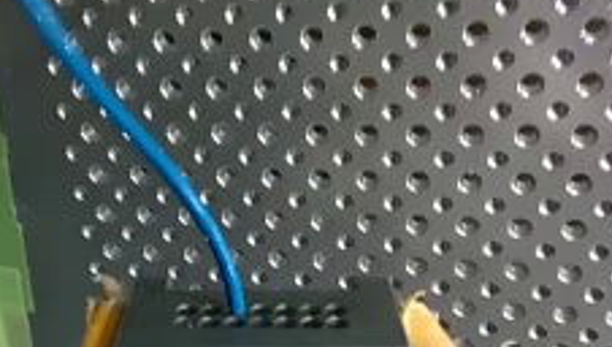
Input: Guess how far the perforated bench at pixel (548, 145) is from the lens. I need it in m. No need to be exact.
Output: 0.32
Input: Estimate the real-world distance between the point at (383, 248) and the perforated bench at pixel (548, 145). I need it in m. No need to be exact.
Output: 0.08
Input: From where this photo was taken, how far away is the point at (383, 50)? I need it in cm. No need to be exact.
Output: 31
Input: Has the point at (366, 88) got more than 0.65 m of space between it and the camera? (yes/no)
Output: No
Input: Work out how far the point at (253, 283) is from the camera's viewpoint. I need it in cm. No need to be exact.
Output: 37
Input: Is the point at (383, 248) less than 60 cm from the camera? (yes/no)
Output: Yes
